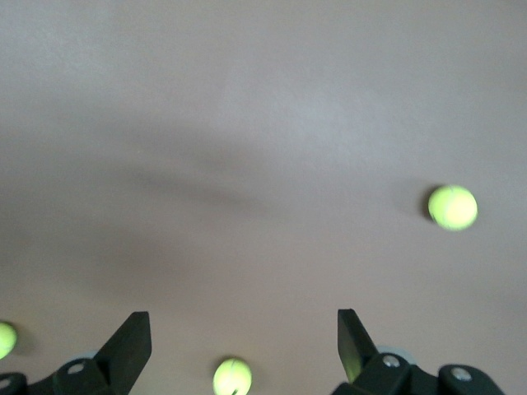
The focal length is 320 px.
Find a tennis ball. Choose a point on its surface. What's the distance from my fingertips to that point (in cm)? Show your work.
Where the fingertips would meet: at (244, 314), depth: about 16.4 cm
Tennis ball: at (453, 206), depth: about 47.5 cm
Forward = object depth - fingertip depth = 47.5 - 16.4 = 31.1 cm
Right of the fingertips: about 29.3 cm
Down from the fingertips: about -4.9 cm
Distance = sqrt(forward^2 + right^2 + down^2) = sqrt(31.1^2 + 29.3^2 + (-4.9)^2) = 43.0 cm
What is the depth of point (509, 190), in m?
0.517
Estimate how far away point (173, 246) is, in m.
0.555
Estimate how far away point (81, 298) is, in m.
0.583
